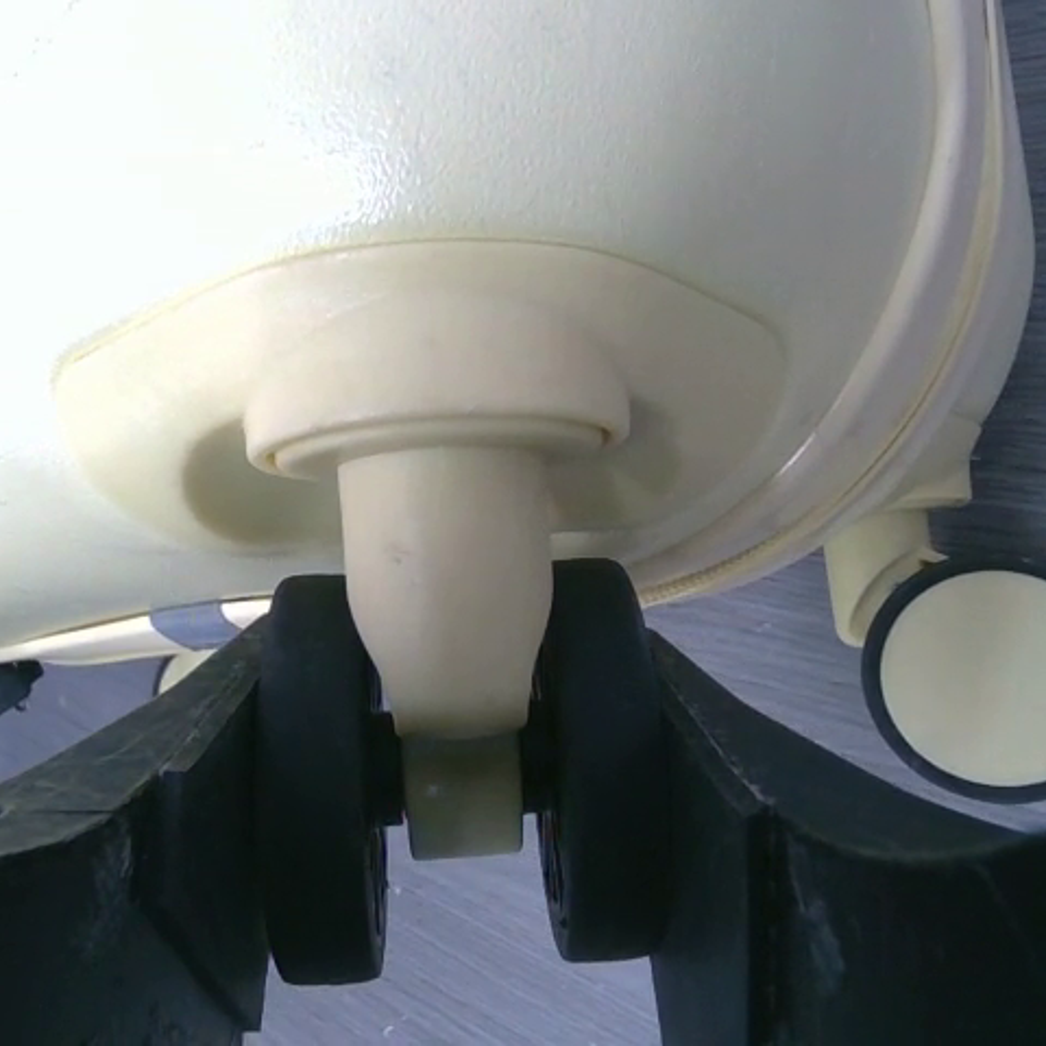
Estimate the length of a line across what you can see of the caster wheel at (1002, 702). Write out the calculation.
Actual span ≈ 5.2 cm
Opposite edges: (1002, 561), (1002, 800)
Span in pixels = 800 − 561 = 239 px
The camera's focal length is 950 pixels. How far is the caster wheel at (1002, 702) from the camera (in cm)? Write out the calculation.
Depth = focal length × actual span / span in pixels = 950 × 5.2 / 239 = 20.7 cm
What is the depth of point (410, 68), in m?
0.095
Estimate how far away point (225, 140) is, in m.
0.102
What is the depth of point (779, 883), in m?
0.074
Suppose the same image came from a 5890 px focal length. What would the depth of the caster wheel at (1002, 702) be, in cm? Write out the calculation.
Depth = focal length × actual span / span in pixels = 5890 × 5.2 / 239 = 128.2 cm
